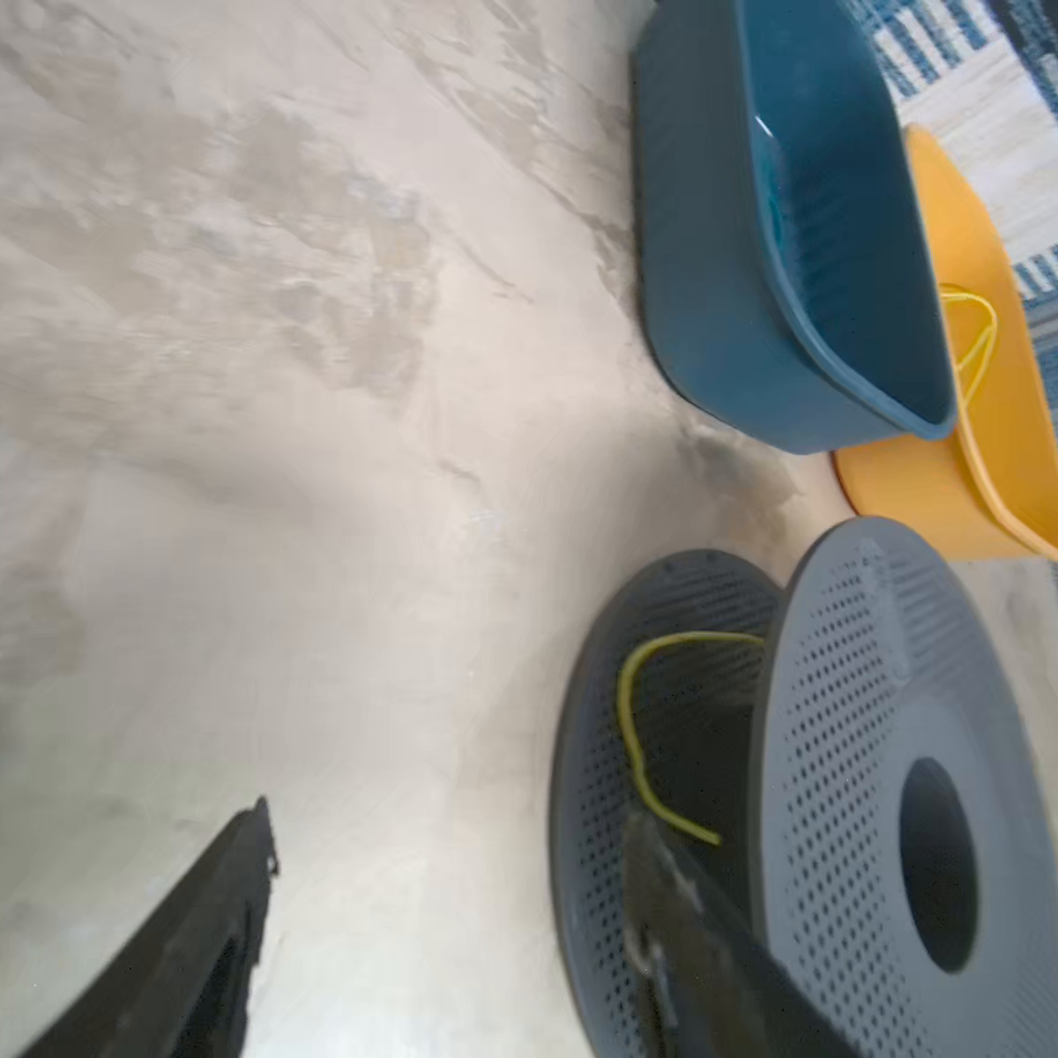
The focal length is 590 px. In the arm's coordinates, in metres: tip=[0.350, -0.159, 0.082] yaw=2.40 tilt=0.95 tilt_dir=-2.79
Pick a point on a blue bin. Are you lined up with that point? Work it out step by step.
Blue bin: at (790, 299)
Spot straight below the gripper: (296, 813)
Offset right in the picture: about 0.138 m
Offset up in the picture: about 0.150 m
Picture right, in the arm's axes = (cos(yaw), sin(yaw)) = (cos(2.40), sin(2.40)) = (-0.737, 0.675)
Picture up, in the arm's axes = (-sin(yaw), cos(yaw)) = (-0.675, -0.737)
Move = offset right * picture right + offset up * picture up = 0.138 * (-0.737, 0.675) + 0.150 * (-0.675, -0.737) = (-0.203, -0.017) m
Target = tip + move = (0.350, -0.159) + (-0.203, -0.017) = (0.147, -0.176) m
Distance to move = sqrt((-0.203)^2 + (-0.017)^2) = 0.204 m
Lined up (within 0.02 m)? 0.204 >= 0.02, so no
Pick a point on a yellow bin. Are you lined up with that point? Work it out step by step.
Yellow bin: at (978, 490)
Spot straight below the gripper: (296, 813)
Offset right in the picture: about 0.311 m
Offset up in the picture: about 0.122 m
Picture right, in the arm's axes = (cos(yaw), sin(yaw)) = (cos(2.40), sin(2.40)) = (-0.737, 0.675)
Picture up, in the arm's axes = (-sin(yaw), cos(yaw)) = (-0.675, -0.737)
Move = offset right * picture right + offset up * picture up = 0.311 * (-0.737, 0.675) + 0.122 * (-0.675, -0.737) = (-0.312, 0.120) m
Target = tip + move = (0.350, -0.159) + (-0.312, 0.120) = (0.038, -0.039) m
Distance to move = sqrt((-0.312)^2 + 0.120^2) = 0.334 m
Lined up (within 0.02 m)? 0.334 >= 0.02, so no
